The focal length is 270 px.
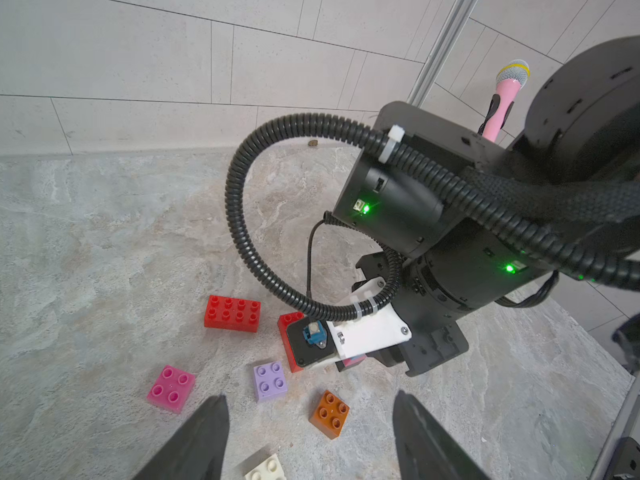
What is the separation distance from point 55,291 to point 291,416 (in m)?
0.29

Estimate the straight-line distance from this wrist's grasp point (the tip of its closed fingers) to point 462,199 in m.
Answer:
0.10

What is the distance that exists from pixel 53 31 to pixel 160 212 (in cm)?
24.3

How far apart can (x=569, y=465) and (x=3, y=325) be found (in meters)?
0.66

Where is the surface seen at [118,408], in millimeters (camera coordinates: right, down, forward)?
(-187, 146, 237)

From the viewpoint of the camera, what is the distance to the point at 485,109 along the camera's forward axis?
2.140 ft

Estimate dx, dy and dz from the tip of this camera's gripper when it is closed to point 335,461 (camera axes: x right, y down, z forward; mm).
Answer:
(18, 155, 170)

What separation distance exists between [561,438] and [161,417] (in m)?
0.50

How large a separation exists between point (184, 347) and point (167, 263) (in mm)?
113

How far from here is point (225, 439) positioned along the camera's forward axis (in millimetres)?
88

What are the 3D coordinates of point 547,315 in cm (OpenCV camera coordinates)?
(43.6, 13.6, 52.4)

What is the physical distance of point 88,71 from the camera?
15.18 inches

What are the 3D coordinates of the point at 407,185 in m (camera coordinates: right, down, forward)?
(0.044, -0.026, 0.139)

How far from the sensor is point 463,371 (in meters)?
0.38

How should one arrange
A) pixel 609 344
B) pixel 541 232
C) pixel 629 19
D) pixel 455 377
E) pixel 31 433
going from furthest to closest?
pixel 609 344, pixel 629 19, pixel 455 377, pixel 31 433, pixel 541 232

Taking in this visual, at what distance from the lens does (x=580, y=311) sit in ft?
1.91

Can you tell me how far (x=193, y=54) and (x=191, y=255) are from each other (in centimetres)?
31.4

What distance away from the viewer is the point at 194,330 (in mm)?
302

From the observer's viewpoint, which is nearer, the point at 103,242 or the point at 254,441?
the point at 254,441

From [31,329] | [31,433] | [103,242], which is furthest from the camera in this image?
[103,242]

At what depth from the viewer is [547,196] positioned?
0.11 meters

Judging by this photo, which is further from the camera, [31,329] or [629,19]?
[629,19]

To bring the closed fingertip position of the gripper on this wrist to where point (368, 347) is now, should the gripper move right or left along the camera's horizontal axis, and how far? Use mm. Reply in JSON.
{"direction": "right", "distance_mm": 38}

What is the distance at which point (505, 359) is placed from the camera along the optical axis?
421 mm

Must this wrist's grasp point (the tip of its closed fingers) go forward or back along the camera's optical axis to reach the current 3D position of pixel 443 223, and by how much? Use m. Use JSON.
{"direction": "forward", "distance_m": 0.051}

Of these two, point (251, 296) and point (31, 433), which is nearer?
point (31, 433)

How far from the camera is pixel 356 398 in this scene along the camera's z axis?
0.31m
